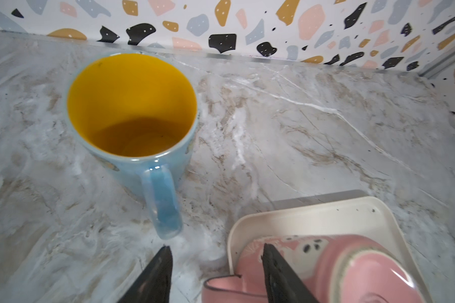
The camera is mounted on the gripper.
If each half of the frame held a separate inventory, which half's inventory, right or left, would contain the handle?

left

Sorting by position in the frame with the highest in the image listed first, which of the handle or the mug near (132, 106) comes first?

the mug

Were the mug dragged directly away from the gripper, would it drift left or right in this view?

left

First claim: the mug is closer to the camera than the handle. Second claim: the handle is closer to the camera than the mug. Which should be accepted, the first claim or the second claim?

the second claim

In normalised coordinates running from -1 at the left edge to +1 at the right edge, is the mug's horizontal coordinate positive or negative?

negative

